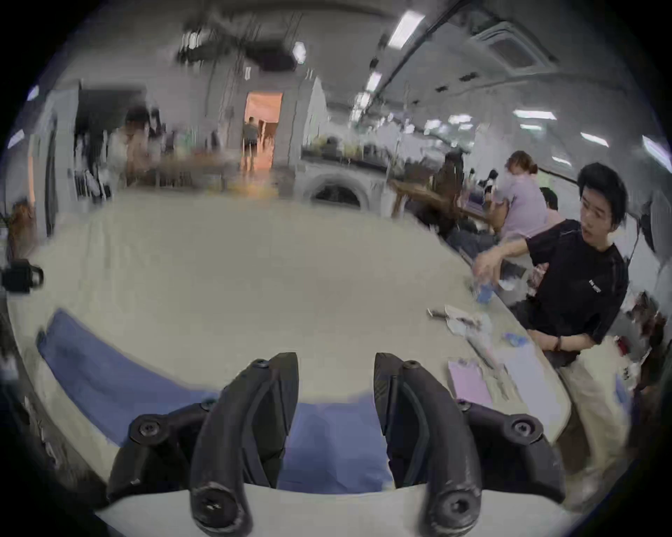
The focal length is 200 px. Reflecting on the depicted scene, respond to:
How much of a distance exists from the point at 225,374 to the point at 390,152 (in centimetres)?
165.9

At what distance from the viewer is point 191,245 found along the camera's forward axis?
45.3cm

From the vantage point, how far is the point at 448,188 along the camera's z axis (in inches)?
45.98

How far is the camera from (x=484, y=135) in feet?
13.37

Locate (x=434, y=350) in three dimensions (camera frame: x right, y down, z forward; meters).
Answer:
(0.185, 0.152, 0.323)

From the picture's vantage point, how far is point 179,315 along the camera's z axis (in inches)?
10.67

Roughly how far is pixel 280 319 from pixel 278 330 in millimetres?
23

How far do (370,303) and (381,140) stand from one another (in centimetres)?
797.2

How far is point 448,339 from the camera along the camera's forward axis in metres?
0.35

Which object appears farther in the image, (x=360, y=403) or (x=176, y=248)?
(x=176, y=248)

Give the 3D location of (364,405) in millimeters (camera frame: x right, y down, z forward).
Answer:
(38, 182, 223)

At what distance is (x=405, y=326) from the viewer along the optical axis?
0.37 m

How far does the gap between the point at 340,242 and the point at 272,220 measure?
27.5cm

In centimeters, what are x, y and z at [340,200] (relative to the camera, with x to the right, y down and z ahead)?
(2.8, -46.3, 130.6)

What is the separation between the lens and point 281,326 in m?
0.31

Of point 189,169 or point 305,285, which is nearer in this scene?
point 305,285

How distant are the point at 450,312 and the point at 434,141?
343.90 inches

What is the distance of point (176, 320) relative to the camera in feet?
0.85

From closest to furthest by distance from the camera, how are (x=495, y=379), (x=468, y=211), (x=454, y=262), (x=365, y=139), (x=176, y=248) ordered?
(x=495, y=379)
(x=176, y=248)
(x=454, y=262)
(x=468, y=211)
(x=365, y=139)

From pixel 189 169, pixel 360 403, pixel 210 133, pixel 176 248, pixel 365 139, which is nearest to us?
pixel 360 403

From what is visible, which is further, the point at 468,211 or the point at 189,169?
the point at 468,211

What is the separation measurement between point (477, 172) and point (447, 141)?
268.3 cm

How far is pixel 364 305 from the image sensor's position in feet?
1.32
